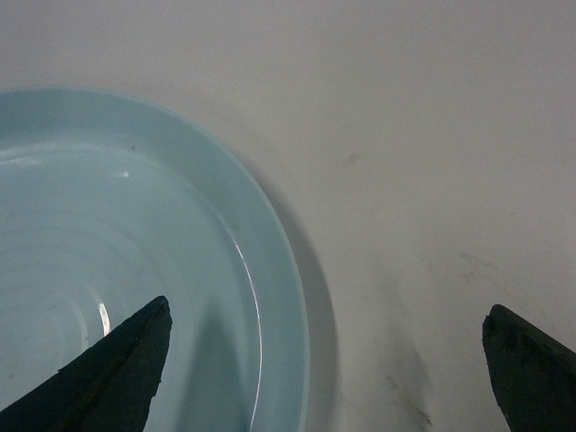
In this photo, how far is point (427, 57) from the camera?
6.91 inches

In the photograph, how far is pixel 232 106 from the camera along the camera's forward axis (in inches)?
6.28

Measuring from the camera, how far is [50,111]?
14.4 centimetres

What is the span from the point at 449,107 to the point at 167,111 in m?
0.116

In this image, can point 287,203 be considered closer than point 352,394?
No

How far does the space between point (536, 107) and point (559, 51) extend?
0.038m

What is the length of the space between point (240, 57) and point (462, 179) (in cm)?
10.9

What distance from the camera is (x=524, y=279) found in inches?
5.11

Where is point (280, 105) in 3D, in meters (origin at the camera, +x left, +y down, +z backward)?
(0.003, -0.047, -0.161)

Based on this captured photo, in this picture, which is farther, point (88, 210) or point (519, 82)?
point (519, 82)

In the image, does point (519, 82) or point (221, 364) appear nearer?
point (221, 364)

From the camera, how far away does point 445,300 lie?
12.6cm

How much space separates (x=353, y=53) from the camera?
176mm

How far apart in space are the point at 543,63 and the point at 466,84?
40mm

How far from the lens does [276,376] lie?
112 mm

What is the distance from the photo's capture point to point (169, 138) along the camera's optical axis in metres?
0.142

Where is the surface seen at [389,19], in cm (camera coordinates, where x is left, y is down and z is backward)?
(-4.9, -9.6, -18.6)
